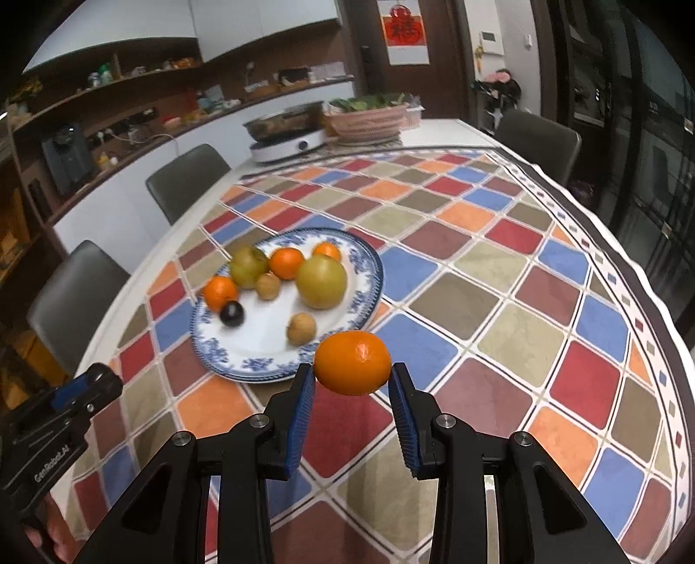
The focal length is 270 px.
Between point (x=498, y=293) and point (x=395, y=456), the one closer to the camera is point (x=395, y=456).
Between point (x=437, y=80) and the orange at (x=352, y=362), the one closer to the camera is the orange at (x=352, y=362).
Between point (x=432, y=350) and point (x=140, y=309), the one closer to the camera is point (x=432, y=350).
